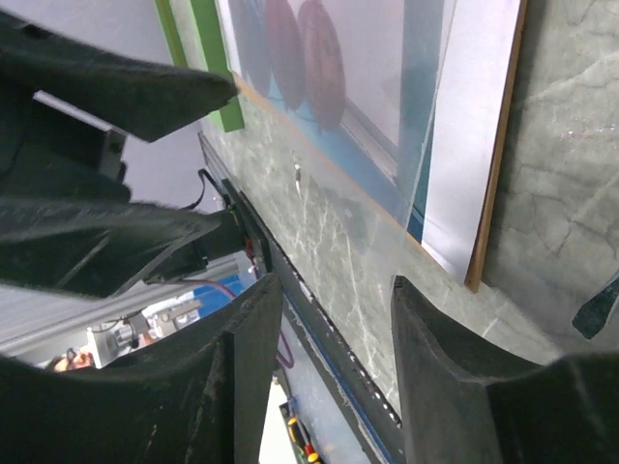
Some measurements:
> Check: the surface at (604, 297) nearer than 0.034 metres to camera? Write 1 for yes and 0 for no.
0
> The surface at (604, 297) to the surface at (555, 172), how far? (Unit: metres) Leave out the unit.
0.033
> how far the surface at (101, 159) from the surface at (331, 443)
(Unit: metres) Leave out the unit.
0.489
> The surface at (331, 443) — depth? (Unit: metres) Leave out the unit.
0.565
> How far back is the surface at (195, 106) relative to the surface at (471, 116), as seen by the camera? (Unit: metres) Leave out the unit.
0.078
